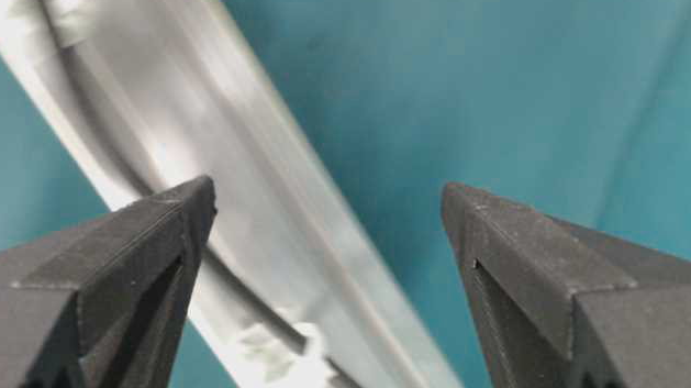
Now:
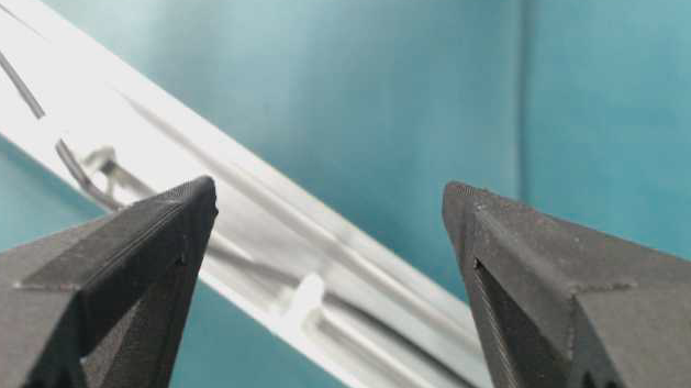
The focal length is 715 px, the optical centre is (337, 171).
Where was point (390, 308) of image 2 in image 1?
[381, 378]
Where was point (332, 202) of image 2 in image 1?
[347, 197]
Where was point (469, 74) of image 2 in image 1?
[573, 91]
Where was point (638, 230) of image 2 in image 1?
hidden
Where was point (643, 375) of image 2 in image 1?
on the gripper
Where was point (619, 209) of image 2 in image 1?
hidden
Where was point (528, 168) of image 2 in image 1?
hidden
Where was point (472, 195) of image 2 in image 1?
on the gripper
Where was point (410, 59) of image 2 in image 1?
[510, 44]
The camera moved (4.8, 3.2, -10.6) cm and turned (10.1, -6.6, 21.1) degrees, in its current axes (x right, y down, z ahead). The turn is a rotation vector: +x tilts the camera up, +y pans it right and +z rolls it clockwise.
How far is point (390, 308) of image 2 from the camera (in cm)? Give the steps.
Match in image 1: (381, 378)
Lens distortion: small
Corrected for the turn = (381, 378) rotated by (-10.1, 6.6, -21.1) degrees = (572, 477)
Shift in x = 572 − 390 = 182 px
Pixels from centre = 572 − 337 = 235 px
Depth = (focal length × move right − pixels from centre × move ahead) / shift = (715 × 4.8 − 235 × (-10.6)) / 182 = (3432 − (-2491)) / 182 = 5923 / 182 = 32.5 cm
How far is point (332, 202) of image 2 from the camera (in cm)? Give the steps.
Match in image 1: (347, 197)
Lens distortion: small
Corrected for the turn = (347, 197) rotated by (-10.1, 6.6, -21.1) degrees = (462, 302)
Shift in x = 462 − 332 = 130 px
Pixels from centre = 462 − 337 = 125 px
Depth = (focal length × move right − pixels from centre × move ahead) / shift = (715 × 4.8 − 125 × (-10.6)) / 130 = (3432 − (-1325)) / 130 = 4757 / 130 = 36.6 cm
